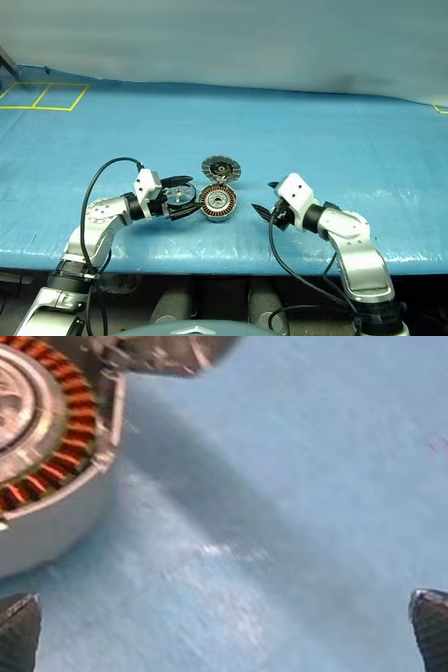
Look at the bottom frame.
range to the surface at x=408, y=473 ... 9.8 inches
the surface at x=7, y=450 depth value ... 7.0 inches
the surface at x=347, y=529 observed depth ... 8.8 inches
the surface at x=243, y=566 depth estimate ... 8.0 inches
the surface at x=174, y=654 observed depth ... 7.1 inches
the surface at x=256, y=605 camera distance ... 7.8 inches
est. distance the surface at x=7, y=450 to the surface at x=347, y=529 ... 4.4 inches
